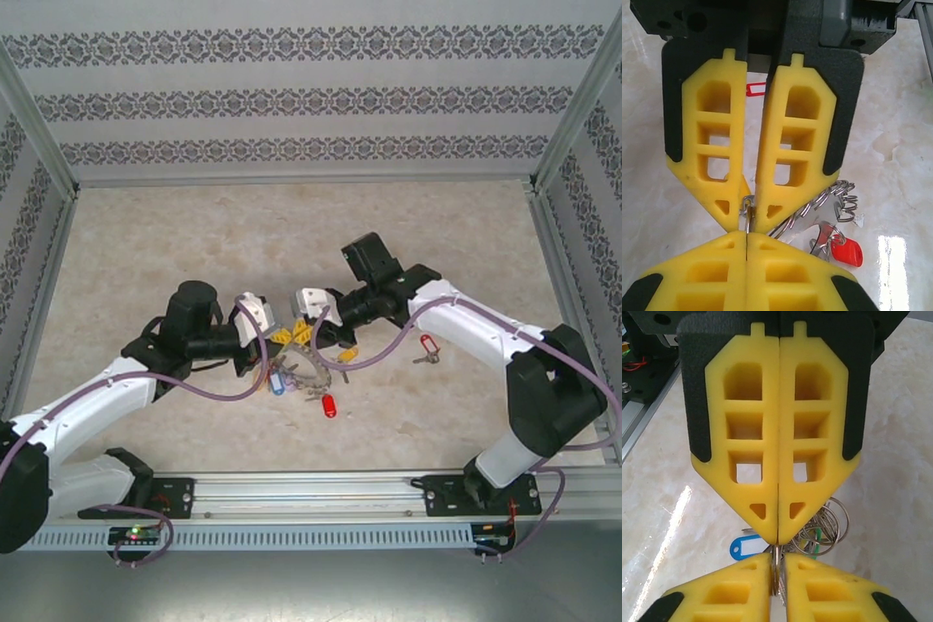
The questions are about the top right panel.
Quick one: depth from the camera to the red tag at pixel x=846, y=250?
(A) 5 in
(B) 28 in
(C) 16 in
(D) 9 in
D
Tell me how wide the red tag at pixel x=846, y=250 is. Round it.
1 in
